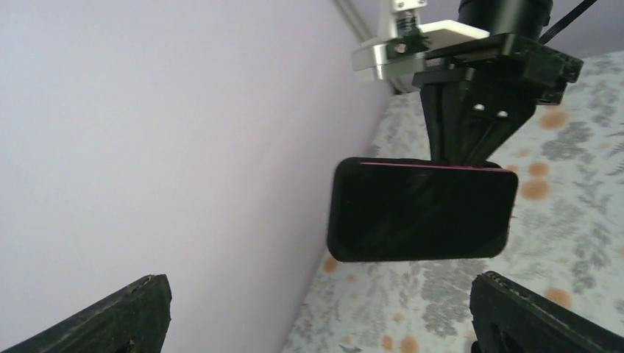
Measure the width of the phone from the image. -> 73 millimeters.
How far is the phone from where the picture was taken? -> 228 millimeters.
